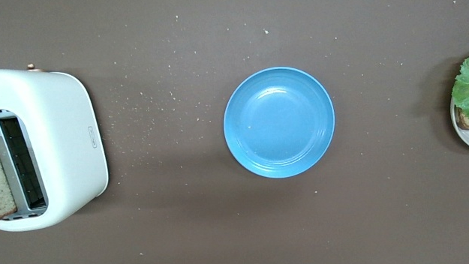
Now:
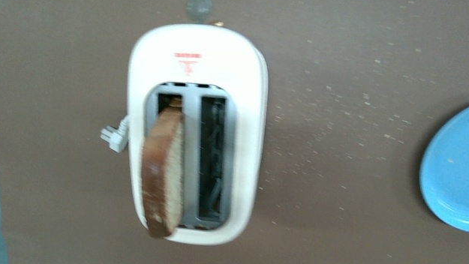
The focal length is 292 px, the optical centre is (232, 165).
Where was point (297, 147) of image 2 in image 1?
[135, 144]
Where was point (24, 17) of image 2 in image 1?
out of view
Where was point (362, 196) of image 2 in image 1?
[198, 171]
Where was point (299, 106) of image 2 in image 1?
[125, 112]
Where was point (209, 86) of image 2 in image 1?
[2, 111]
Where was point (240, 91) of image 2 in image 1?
[21, 110]
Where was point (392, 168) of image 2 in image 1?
[211, 143]
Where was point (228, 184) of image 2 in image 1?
[40, 178]
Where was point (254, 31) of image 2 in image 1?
[72, 64]
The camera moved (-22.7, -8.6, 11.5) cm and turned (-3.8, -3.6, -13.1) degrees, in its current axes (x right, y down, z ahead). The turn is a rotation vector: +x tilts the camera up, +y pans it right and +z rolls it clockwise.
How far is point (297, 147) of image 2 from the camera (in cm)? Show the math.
Match in image 1: (135, 144)
Lens distortion: small
With the camera's turn undone = (135, 144) rotated by (3.8, 3.6, 13.1) degrees = (163, 106)
Disparity in x = 163 − 297 = -134 px
Pixels from centre = 163 − 232 = -69 px
Depth = (focal length × move right − pixels from centre × move ahead) ÷ disparity = (292 × (-22.7) − (-69) × 11.5) ÷ (-134) = (-6628.4 − (-793.5)) ÷ (-134) = -5834.9 ÷ (-134) = 43.5 cm
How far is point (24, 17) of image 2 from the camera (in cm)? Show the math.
Match in image 1: out of view, so can't triangulate
Depth by eye ≈ 41.6 cm
